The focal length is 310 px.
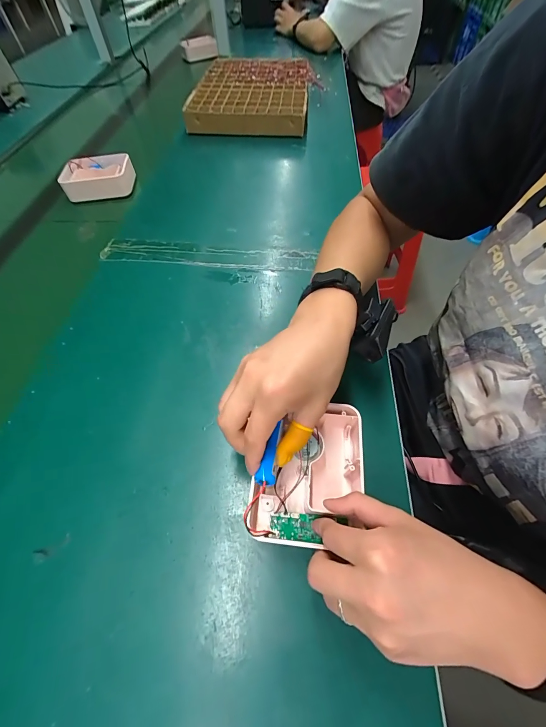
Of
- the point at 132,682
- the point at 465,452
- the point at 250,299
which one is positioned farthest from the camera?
the point at 250,299

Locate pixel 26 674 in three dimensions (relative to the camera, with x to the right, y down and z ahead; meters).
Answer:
(-0.187, 0.236, 0.232)

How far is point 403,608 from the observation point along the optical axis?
0.182 metres

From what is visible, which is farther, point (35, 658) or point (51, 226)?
point (51, 226)

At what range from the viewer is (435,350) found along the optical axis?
369 millimetres

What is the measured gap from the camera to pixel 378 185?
297mm

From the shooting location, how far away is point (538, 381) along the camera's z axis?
240 mm

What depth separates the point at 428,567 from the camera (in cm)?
19.5

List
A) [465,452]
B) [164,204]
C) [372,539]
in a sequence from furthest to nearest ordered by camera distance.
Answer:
[164,204] > [465,452] > [372,539]

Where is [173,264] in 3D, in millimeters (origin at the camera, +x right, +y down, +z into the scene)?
(-157, -156, 482)

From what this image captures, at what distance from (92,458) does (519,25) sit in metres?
0.484

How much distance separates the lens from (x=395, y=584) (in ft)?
0.606

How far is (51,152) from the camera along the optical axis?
1.038 meters

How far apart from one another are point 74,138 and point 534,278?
143.2cm

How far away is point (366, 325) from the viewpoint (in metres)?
0.291

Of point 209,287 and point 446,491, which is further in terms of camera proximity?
point 209,287

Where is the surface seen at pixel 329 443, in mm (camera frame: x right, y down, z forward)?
(61, 86, 327)

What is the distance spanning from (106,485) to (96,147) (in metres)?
1.258

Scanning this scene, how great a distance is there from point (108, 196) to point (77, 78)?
1.144 meters

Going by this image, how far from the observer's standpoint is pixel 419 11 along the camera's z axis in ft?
3.487

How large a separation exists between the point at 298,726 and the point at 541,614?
18.4 centimetres

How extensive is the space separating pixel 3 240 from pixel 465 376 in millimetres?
714

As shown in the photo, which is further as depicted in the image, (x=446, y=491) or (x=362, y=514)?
(x=446, y=491)
